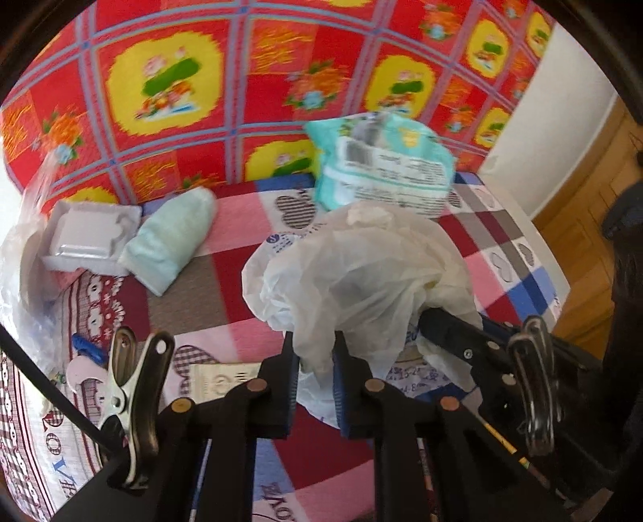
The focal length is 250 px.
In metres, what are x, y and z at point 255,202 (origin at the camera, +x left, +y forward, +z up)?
(0.069, 0.283, 0.088)

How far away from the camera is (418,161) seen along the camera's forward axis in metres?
0.270

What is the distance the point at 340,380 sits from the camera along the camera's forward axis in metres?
0.079

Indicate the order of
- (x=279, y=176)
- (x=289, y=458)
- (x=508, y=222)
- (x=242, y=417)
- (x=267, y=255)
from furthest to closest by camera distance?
(x=508, y=222)
(x=279, y=176)
(x=289, y=458)
(x=267, y=255)
(x=242, y=417)

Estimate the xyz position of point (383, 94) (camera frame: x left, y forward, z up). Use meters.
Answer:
(-0.095, 0.253, 0.241)

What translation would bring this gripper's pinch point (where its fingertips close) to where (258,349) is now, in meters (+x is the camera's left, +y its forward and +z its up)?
(0.045, 0.067, -0.029)

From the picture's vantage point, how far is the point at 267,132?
0.255 metres

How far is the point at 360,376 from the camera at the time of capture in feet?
0.268

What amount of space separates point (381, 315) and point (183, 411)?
0.289ft

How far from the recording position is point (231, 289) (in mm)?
222

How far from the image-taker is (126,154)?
0.615ft

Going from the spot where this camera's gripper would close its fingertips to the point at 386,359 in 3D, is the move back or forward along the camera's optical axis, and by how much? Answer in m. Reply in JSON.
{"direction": "back", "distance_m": 0.025}

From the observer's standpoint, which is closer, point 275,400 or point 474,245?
point 275,400

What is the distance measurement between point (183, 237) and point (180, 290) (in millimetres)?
51

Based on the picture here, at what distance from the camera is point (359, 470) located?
15.5cm

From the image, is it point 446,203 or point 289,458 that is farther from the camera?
point 446,203

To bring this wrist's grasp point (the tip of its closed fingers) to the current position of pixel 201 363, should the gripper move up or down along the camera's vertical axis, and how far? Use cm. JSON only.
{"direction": "down", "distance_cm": 4.0}

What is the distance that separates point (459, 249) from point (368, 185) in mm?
178

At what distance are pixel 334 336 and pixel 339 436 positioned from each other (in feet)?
0.431

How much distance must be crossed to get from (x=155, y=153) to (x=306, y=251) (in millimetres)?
239

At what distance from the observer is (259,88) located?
19.9 centimetres

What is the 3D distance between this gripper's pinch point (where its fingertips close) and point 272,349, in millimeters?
83

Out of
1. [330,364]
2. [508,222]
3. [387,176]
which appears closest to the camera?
[330,364]

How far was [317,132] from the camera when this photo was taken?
23.6 centimetres

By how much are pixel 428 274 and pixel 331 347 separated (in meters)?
0.058

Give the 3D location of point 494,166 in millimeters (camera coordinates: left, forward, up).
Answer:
(-515, 503, 307)

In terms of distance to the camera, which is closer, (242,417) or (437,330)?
(242,417)
